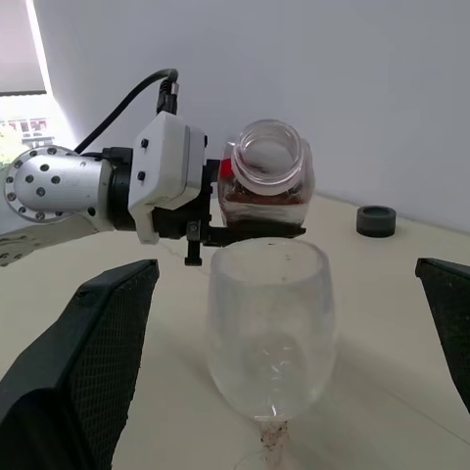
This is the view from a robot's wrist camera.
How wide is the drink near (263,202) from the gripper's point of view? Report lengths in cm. about 5.5cm
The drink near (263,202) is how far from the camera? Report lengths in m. about 0.223m
